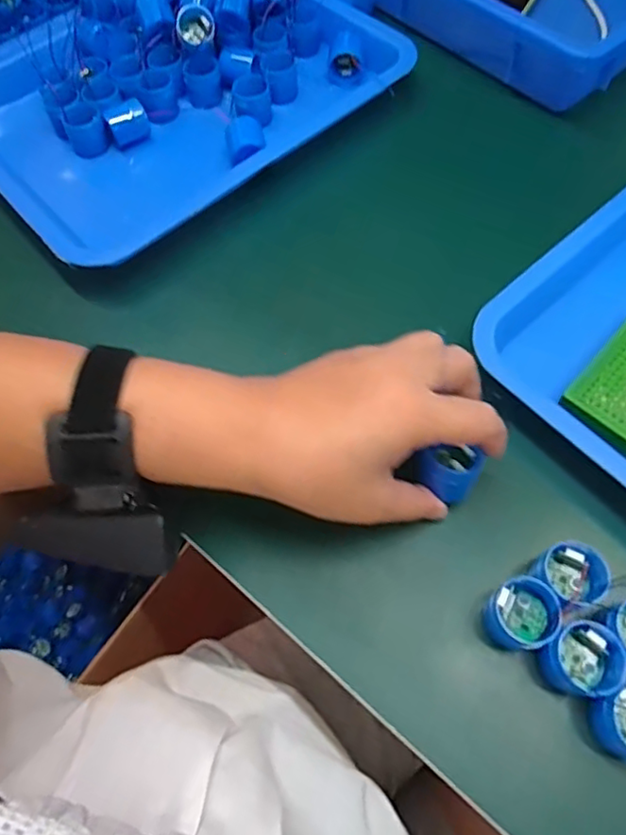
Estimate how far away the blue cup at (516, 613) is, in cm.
28.7
